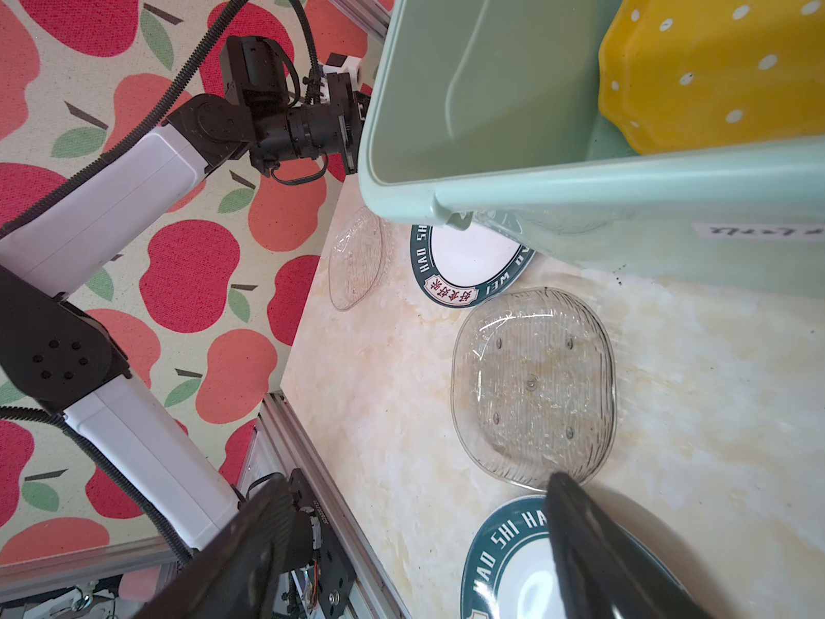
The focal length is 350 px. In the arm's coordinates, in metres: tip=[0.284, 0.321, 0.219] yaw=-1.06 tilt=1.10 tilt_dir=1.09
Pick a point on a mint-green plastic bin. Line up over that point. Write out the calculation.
Mint-green plastic bin: pixel (613, 176)
Going straight down, the gripper lands at: (646, 461)
Offset right in the image ≈ 0.062 m (measured in the arm's xy plane; from this camera angle, the point appears left of the landing spot)
Offset up in the image ≈ 0.067 m
Image right, in the arm's axes = (cos(yaw), sin(yaw)) = (cos(-1.06), sin(-1.06)) = (0.489, -0.872)
Image up, in the arm's axes = (-sin(yaw), cos(yaw)) = (0.872, 0.489)
Move = offset right × image right + offset up × image up = 0.062 × (0.489, -0.872) + 0.067 × (0.872, 0.489) = (0.089, -0.021) m
Target = tip + move = (0.284, 0.321) + (0.089, -0.021) = (0.373, 0.300) m
Length of the move = √(0.089² + (-0.021)²) = 0.091 m
Lined up already (within 0.02 m)? 0.091 ≥ 0.02, so no
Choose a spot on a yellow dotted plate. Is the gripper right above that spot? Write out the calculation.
Yellow dotted plate: pixel (747, 70)
Going straight down, the gripper lands at: (646, 461)
Offset right in the image ≈ 0.109 m
Offset up in the image ≈ 0.212 m
Image right, in the arm's axes = (cos(yaw), sin(yaw)) = (cos(-1.06), sin(-1.06)) = (0.489, -0.872)
Image up, in the arm's axes = (-sin(yaw), cos(yaw)) = (0.872, 0.489)
Move = offset right × image right + offset up × image up = 0.109 × (0.489, -0.872) + 0.212 × (0.872, 0.489) = (0.238, 0.009) m
Target = tip + move = (0.284, 0.321) + (0.238, 0.009) = (0.522, 0.330) m
Length of the move = √(0.238² + 0.009²) = 0.238 m
Lined up (within 0.02 m)? 0.238 ≥ 0.02, so no
